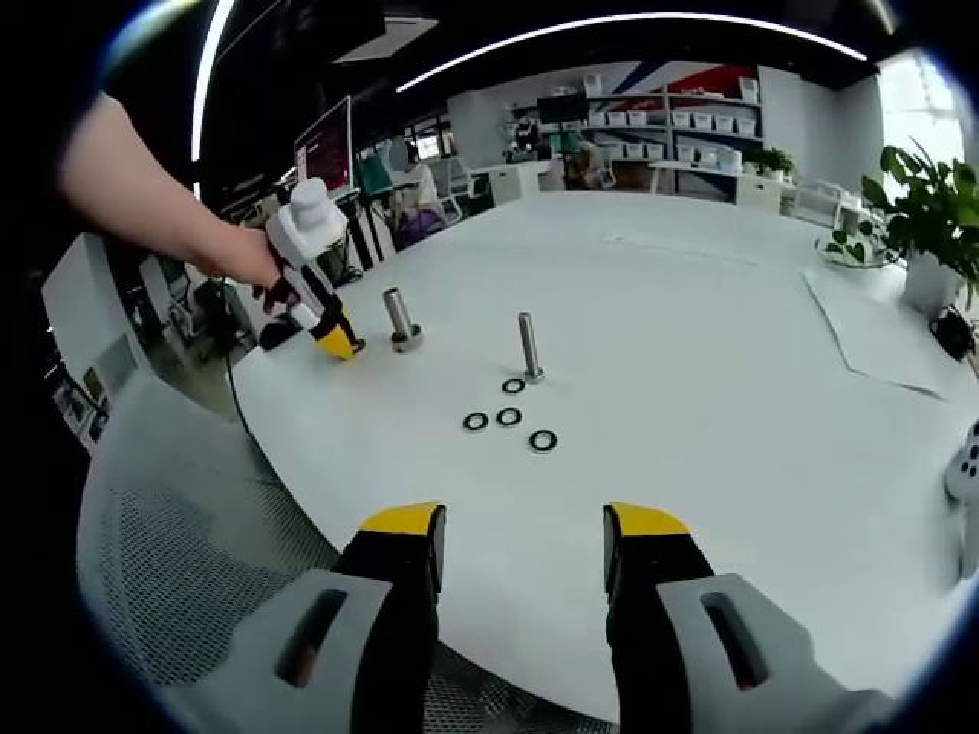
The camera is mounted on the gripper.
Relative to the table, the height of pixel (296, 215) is 181 mm.
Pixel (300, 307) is 91 mm above the table.
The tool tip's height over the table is 55 mm.
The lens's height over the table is 178 mm.
